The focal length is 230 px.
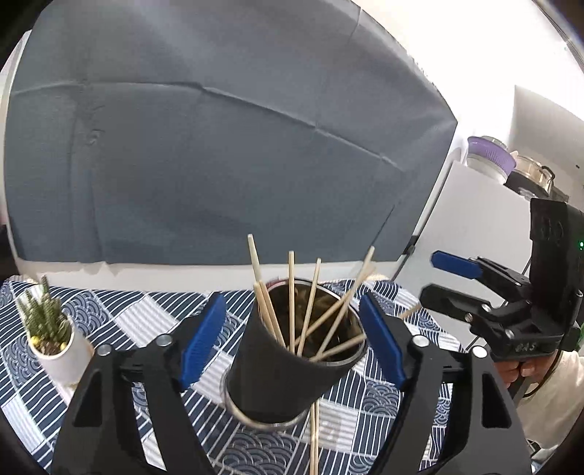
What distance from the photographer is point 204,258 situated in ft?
1.367

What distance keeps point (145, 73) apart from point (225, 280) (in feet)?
1.366

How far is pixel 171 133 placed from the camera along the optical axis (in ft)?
0.882

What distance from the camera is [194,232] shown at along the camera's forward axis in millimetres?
376

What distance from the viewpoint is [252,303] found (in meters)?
0.390

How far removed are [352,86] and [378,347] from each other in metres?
0.449

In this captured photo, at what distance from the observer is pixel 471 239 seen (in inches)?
25.46

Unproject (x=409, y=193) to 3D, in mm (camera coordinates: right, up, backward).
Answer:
(381, 142, -643)

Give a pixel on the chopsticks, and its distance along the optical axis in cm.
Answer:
[292,292], 21.4 cm

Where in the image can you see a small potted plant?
(47, 329)

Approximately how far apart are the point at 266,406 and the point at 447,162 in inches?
37.28

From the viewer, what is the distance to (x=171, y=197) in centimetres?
32.2

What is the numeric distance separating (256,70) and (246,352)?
0.367 m

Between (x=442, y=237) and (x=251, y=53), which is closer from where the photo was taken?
(x=251, y=53)

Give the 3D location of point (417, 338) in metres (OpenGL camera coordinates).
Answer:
(0.053, -0.042, -0.076)

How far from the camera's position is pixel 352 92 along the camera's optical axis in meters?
0.366

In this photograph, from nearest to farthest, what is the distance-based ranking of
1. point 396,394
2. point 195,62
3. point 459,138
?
point 195,62 → point 396,394 → point 459,138

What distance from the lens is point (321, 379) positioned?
0.459ft

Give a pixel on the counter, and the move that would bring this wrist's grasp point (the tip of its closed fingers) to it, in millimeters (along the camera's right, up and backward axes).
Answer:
[120, 322], offset (-248, -88, -110)

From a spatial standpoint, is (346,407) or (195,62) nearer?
(195,62)
